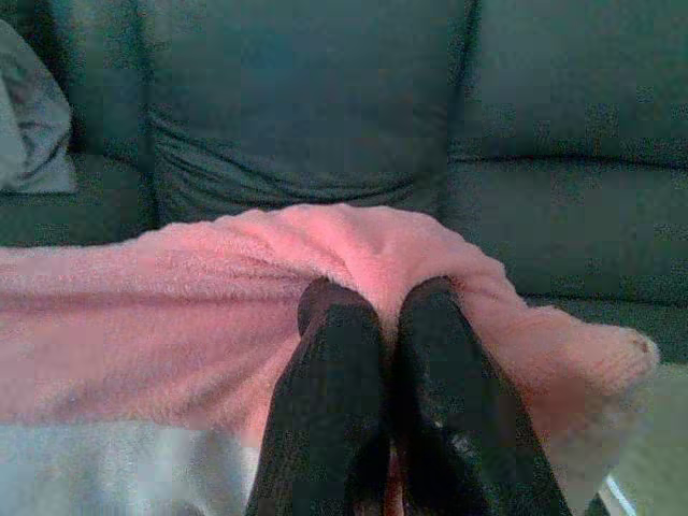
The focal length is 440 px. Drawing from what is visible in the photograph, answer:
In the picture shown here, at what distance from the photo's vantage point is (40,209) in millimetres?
577

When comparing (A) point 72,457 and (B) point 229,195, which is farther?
(B) point 229,195

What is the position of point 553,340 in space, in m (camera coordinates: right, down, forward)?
(0.040, 0.017, 0.083)

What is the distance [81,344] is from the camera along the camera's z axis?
4.29 inches

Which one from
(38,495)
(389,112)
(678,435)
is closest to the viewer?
(38,495)

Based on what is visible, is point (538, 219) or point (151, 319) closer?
point (151, 319)

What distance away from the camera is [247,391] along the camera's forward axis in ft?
0.34

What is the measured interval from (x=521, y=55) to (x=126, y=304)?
69.8cm

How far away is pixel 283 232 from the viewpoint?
0.360ft

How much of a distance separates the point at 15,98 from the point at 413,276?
74.1cm

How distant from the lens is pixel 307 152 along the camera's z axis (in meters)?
0.66

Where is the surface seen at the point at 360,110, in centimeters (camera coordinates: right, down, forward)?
(2.5, -21.5, 65.1)

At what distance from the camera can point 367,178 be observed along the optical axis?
2.263 feet

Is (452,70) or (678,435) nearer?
(678,435)

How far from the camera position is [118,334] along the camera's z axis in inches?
4.30

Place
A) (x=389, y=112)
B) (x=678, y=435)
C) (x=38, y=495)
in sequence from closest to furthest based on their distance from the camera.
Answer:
1. (x=38, y=495)
2. (x=678, y=435)
3. (x=389, y=112)

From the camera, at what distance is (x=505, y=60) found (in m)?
0.65

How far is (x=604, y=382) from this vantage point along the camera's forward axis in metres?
0.07

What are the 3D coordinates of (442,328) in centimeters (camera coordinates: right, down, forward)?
(1.6, 1.2, 6.9)

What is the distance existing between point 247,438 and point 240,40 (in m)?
0.63

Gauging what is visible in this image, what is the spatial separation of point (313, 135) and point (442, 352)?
62.4 centimetres

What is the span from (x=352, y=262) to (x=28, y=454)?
0.09 metres

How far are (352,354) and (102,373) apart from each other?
73 mm
